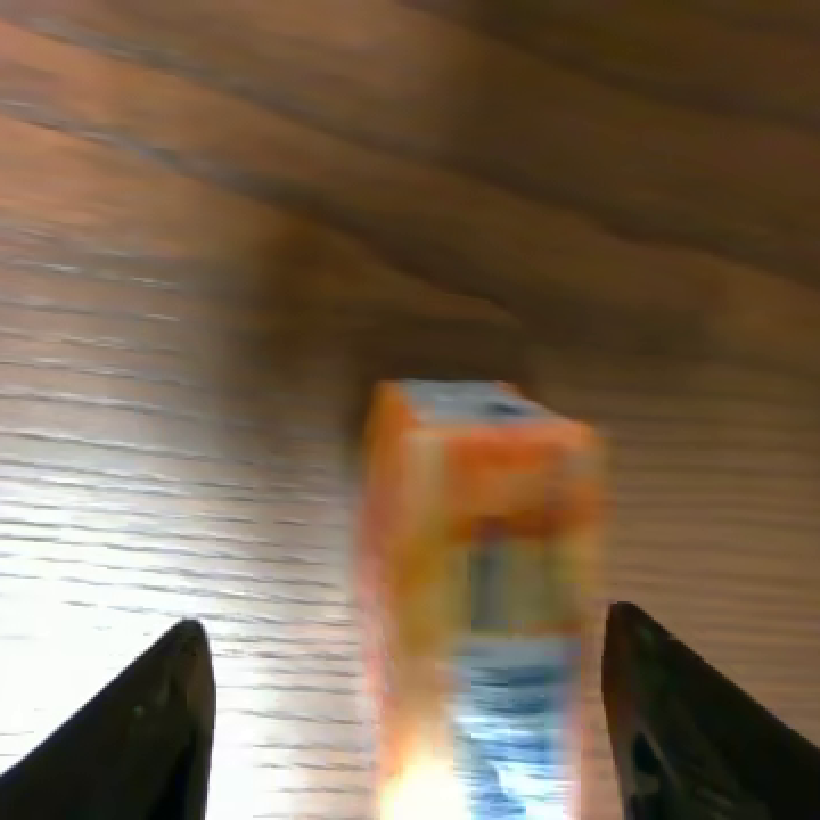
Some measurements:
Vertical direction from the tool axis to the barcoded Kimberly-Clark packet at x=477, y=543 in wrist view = Up.
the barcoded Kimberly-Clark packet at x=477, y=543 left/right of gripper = Right.
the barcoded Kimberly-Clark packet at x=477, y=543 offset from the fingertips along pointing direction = 0.3 in.
